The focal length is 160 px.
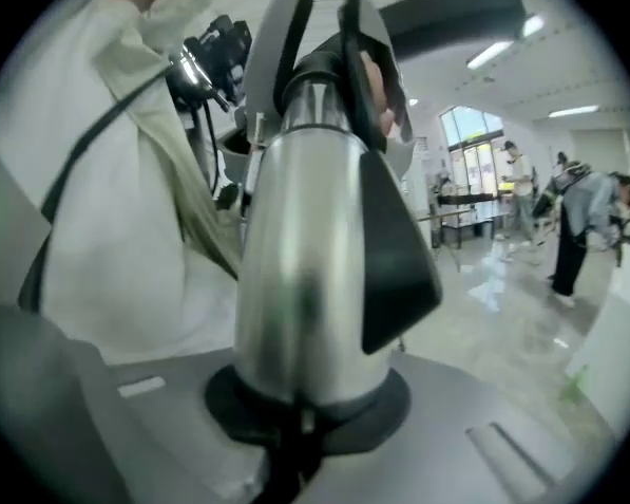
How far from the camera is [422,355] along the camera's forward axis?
2.642ft

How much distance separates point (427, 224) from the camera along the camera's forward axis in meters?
2.40

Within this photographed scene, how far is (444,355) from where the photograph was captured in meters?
0.74

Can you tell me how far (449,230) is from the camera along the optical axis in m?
2.35

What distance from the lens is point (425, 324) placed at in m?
1.04

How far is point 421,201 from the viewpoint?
2302mm

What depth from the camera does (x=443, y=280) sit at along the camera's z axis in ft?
4.92

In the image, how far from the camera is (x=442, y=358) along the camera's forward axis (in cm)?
72.4

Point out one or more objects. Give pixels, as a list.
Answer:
- shiny silver wand [302,260]
